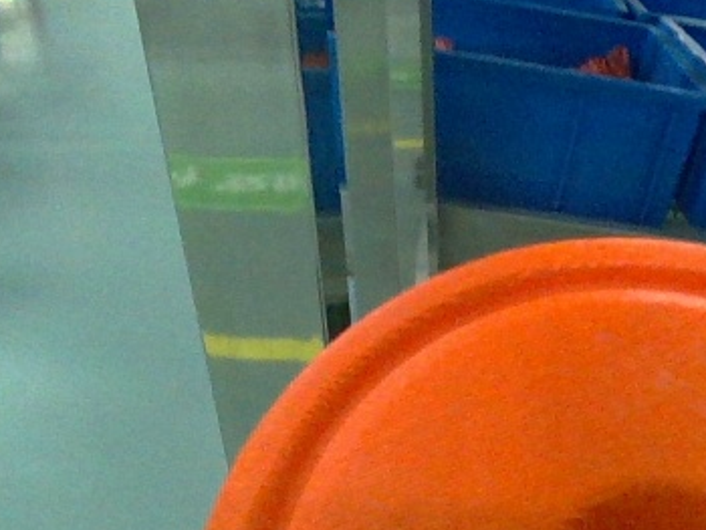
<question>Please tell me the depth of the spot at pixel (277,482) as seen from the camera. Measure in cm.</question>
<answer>7.9</answer>
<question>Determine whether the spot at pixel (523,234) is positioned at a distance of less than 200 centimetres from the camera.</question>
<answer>Yep</answer>
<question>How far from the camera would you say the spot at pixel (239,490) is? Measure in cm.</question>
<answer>7.9</answer>
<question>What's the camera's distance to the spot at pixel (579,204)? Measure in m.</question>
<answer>0.892</answer>
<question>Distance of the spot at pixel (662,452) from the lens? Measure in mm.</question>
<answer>73</answer>
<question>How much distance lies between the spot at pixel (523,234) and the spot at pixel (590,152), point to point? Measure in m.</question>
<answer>0.117</answer>
